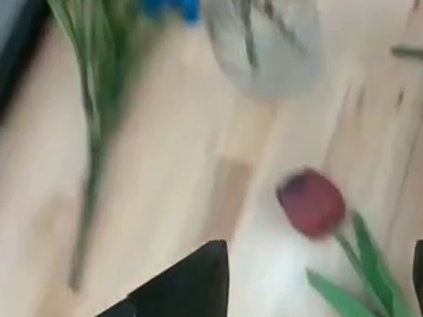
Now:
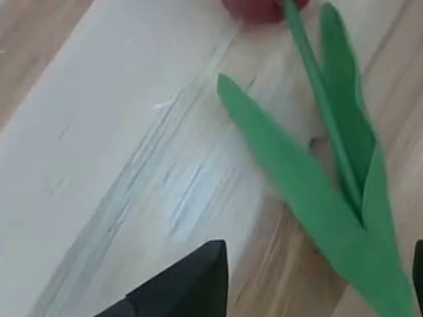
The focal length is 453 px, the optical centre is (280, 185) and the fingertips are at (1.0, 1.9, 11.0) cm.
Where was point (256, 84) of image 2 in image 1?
[327, 270]
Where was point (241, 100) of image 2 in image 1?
[321, 281]
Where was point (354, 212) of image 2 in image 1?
out of view
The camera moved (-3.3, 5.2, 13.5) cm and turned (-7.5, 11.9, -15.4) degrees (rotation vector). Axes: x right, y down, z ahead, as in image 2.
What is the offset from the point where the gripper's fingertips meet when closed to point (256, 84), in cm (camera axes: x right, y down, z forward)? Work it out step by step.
Same point in image 1: (327, 270)
Lens distortion: small
Without the rotation = (327, 270) rotated by (7.5, -11.9, 15.4) degrees = (217, 207)
Parallax in y = 207 - 84 = 123 px
Pixels from centre = 207 - 185 = 22 px
Depth = (focal length * move down - pixels from centre * move ahead) / parallax = (453 * 5.2 - 22 * 13.5) / 123 = (2355.6 - 297) / 123 = 2058.6 / 123 = 16.7 cm
Right of the camera = (x - centre x) * depth / focal length = (256 - 280) * 16.7 / 453 = -0.9 cm
Down from the camera = (y - centre y) * depth / focal length = (84 - 185) * 16.7 / 453 = -3.7 cm
From the fingertips = (right, down, depth) - fingertips = (-0.9, -3.7, 16.7) - (1.0, 1.9, 11.0) = (-1.9, -5.6, 5.7) cm
If I closed now, would that point be between the fingertips? no
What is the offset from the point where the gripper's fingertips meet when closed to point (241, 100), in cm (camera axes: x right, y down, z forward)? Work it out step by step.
Same point in image 1: (321, 281)
Lens distortion: small
Without the rotation = (321, 281) rotated by (7.5, -11.9, 15.4) degrees = (209, 216)
Parallax in y = 216 - 100 = 116 px
Pixels from centre = 216 - 185 = 31 px
Depth = (focal length * move down - pixels from centre * move ahead) / parallax = (453 * 5.2 - 31 * 13.5) / 116 = (2355.6 - 418.5) / 116 = 1937.1 / 116 = 16.7 cm
Right of the camera = (x - centre x) * depth / focal length = (241 - 280) * 16.7 / 453 = -1.4 cm
Down from the camera = (y - centre y) * depth / focal length = (100 - 185) * 16.7 / 453 = -3.1 cm
From the fingertips = (right, down, depth) - fingertips = (-1.4, -3.1, 16.7) - (1.0, 1.9, 11.0) = (-2.4, -5.0, 5.7) cm
If I closed now, would that point be between the fingertips? no
